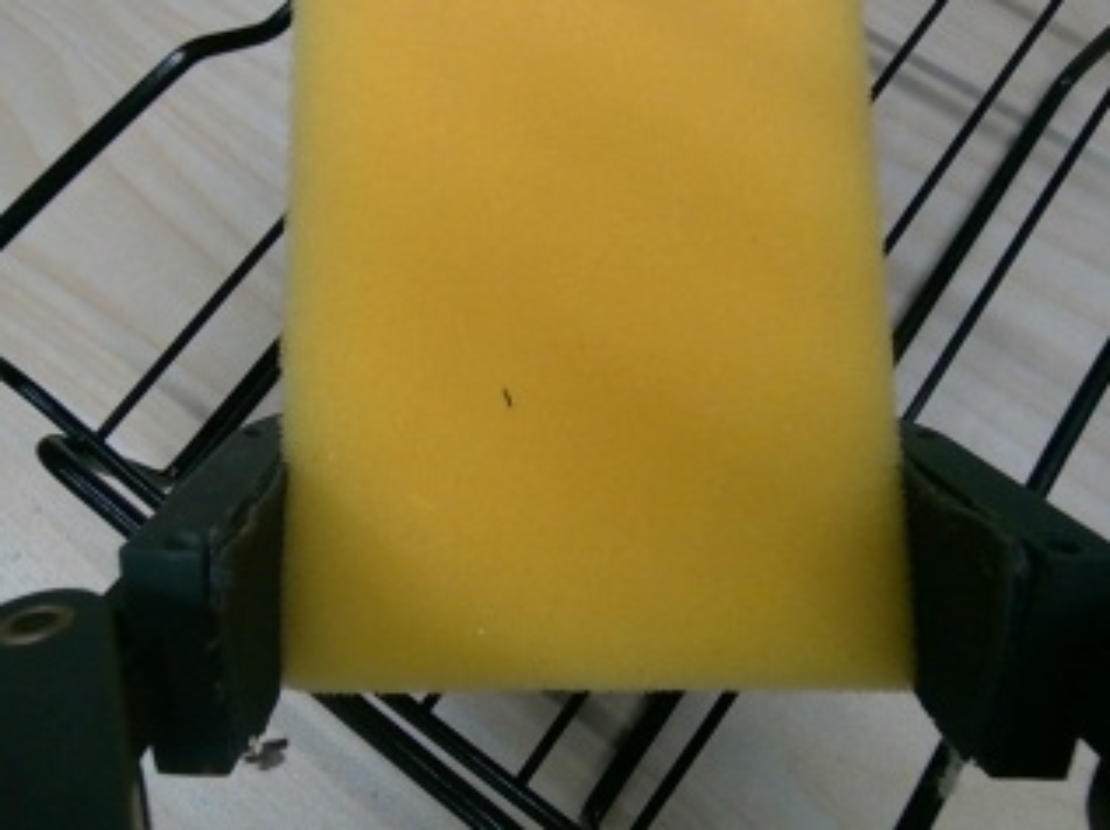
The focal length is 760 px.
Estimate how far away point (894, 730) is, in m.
0.143
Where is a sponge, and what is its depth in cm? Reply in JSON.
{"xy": [590, 425], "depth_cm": 8.3}
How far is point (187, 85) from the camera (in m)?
0.184
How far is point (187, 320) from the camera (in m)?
0.168
